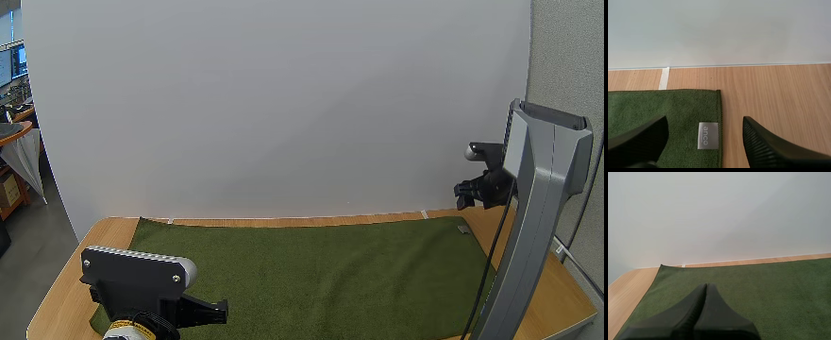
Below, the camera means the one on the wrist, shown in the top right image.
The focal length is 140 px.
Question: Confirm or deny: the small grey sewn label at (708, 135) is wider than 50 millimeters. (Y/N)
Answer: N.

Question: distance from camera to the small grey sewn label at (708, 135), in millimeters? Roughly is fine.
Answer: It's 171 millimeters away.

